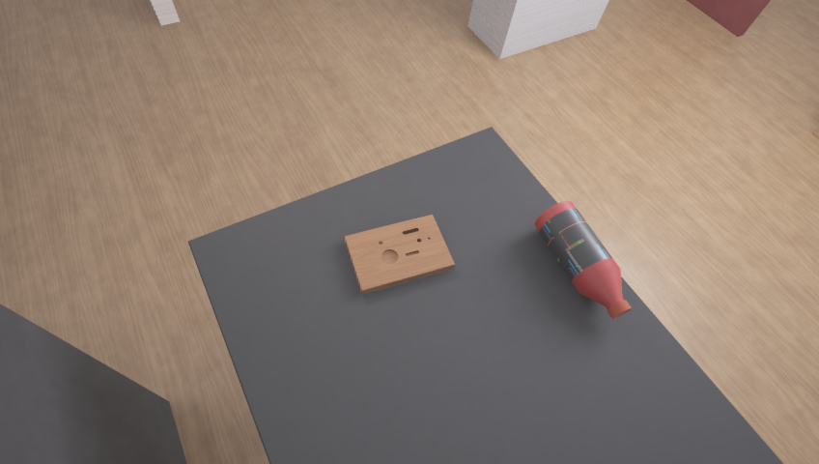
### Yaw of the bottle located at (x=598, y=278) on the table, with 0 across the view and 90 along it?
67 degrees

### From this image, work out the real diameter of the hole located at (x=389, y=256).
2.5 cm

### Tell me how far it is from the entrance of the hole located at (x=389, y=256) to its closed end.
0.5 cm

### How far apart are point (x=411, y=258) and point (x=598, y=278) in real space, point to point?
26.5 cm

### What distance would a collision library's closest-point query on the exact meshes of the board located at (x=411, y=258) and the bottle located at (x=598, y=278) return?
14.8 cm

